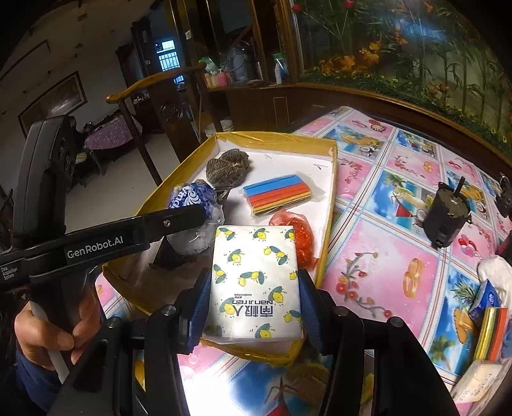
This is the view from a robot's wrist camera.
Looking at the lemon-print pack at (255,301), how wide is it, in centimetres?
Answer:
4.9 centimetres
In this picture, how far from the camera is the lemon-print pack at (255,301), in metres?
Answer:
0.099 metres
